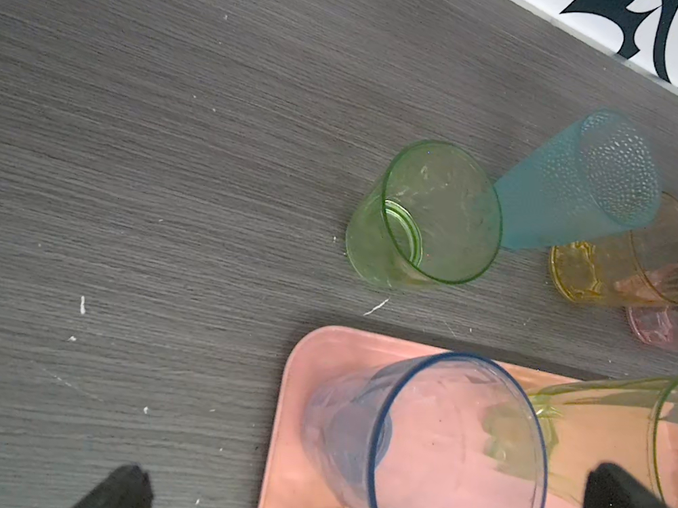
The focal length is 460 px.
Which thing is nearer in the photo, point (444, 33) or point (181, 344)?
point (181, 344)

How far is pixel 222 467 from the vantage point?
28.4cm

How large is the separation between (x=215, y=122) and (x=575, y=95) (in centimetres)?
37.2

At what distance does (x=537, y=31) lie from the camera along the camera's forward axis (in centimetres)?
46.2

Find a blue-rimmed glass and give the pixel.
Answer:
(443,479)

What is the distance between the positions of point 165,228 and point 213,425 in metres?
0.119

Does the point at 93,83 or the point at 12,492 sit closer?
the point at 12,492

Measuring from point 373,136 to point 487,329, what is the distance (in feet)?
0.574

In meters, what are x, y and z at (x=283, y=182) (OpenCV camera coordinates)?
(-0.039, -0.050, 0.332)

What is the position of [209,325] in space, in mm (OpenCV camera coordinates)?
(-81, 42, 297)

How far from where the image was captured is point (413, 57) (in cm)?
39.8

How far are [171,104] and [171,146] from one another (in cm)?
2.9

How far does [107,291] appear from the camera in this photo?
0.921 ft

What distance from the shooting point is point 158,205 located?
0.983ft

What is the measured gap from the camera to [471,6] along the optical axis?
0.435 meters

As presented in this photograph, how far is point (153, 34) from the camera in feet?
1.049

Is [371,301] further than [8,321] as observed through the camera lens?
Yes

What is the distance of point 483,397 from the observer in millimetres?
213
